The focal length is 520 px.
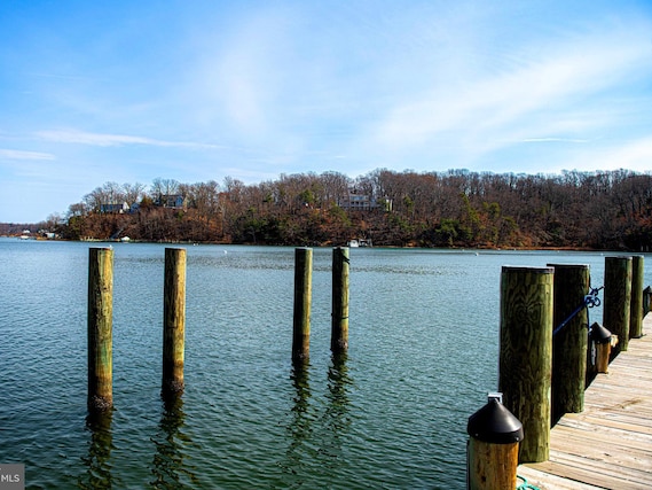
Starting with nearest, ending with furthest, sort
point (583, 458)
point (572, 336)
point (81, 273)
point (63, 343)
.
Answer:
point (583, 458), point (572, 336), point (63, 343), point (81, 273)

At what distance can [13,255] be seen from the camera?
73175mm

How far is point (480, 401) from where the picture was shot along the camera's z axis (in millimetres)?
11085

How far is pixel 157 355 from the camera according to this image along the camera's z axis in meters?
13.9

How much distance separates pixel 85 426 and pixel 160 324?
940 centimetres

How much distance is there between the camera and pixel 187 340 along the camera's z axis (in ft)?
52.7

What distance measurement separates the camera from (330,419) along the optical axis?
9958 millimetres

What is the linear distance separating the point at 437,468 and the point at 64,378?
337 inches

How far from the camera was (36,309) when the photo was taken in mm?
21409

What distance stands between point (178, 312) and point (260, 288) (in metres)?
22.0

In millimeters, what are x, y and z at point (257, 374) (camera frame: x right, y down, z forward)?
(-1663, 3129, 12606)

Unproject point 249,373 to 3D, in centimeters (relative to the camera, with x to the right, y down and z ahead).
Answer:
(-187, 312, 1268)

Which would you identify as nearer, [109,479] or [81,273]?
[109,479]

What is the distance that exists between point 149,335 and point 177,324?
7147 mm

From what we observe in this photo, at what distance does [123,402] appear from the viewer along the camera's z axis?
10.3m

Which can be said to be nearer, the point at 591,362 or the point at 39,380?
the point at 591,362

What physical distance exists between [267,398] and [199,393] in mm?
1468

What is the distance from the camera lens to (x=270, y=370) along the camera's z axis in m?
13.0

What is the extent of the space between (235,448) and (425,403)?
425cm

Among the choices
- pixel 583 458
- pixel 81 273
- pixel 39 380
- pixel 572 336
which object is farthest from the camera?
pixel 81 273

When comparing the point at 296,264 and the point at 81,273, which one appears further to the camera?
the point at 81,273

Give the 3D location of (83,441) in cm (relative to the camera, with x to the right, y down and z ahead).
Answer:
(-397, 320, 845)

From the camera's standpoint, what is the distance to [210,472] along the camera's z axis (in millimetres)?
7646
